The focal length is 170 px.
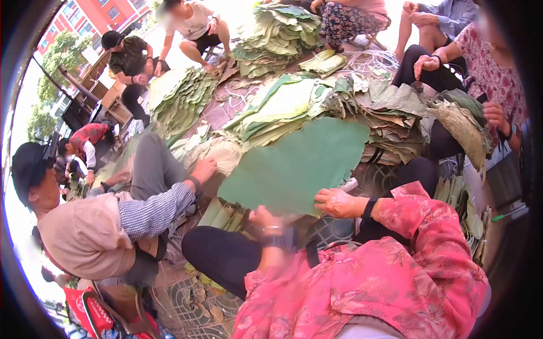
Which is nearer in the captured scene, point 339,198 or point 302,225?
point 339,198

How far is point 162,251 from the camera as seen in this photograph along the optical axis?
0.50m

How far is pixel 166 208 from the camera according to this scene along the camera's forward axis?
42.0cm

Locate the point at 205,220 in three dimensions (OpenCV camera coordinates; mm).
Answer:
(-284, 264, 732)

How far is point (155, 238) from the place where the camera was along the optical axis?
46.7 cm

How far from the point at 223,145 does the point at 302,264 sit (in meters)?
0.71

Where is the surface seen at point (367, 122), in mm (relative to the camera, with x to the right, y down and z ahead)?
(356, -144, 537)

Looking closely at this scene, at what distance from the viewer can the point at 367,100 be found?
1.796 ft

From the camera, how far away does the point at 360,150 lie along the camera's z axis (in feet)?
1.73

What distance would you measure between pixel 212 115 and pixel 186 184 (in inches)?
28.63

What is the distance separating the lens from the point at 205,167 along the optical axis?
0.62 m

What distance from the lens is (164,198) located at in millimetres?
433

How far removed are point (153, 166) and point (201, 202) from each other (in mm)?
357

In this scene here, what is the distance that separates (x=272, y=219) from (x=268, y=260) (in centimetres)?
12.2

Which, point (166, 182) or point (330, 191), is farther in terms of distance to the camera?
point (166, 182)

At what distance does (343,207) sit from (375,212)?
3.49 inches

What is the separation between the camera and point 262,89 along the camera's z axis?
3.498ft

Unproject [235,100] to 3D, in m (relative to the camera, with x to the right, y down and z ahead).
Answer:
(-0.214, -0.418, 1.108)

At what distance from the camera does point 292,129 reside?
0.66 meters

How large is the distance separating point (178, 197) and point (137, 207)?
0.14 m
